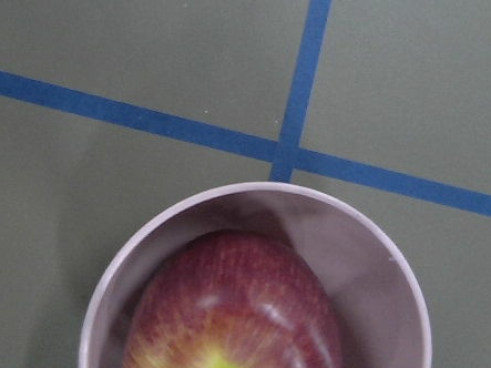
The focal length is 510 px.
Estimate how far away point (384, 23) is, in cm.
24.7
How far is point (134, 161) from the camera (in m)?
0.23
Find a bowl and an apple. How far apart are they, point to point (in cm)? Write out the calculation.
Bowl: at (369, 280), depth: about 20.6 cm
Apple: at (236, 303), depth: about 16.9 cm
Difference across the image: about 5.3 cm
Depth difference = 20.6 - 16.9 = 3.7 cm
Distance = sqrt(difference across the image^2 + depth difference^2) = sqrt(5.3^2 + 3.7^2) = 6.5 cm
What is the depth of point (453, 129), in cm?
25.2
